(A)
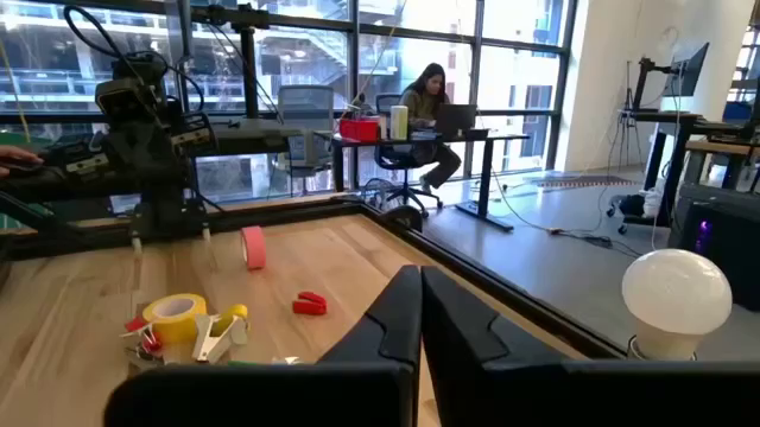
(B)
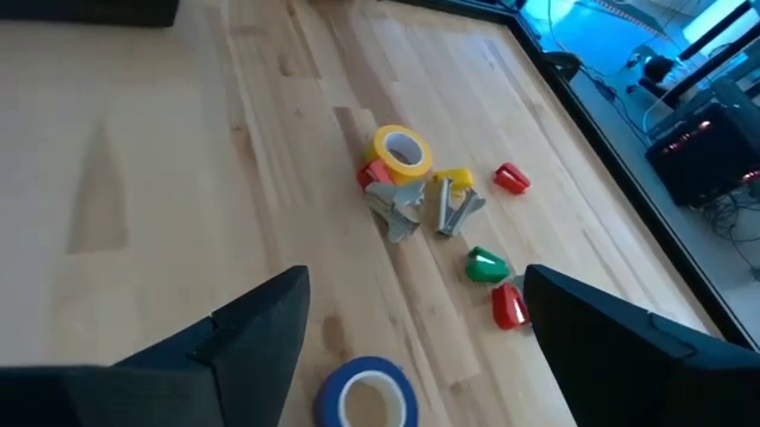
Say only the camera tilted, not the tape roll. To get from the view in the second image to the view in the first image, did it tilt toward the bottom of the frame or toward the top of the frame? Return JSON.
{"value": "toward the top of the frame"}
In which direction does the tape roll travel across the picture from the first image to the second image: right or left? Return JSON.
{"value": "right"}
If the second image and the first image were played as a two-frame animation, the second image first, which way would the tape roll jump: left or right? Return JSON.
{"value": "left"}
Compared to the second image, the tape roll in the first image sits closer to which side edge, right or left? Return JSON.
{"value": "left"}
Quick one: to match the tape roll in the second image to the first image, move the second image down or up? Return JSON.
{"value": "down"}
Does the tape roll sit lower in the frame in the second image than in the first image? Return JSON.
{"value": "no"}
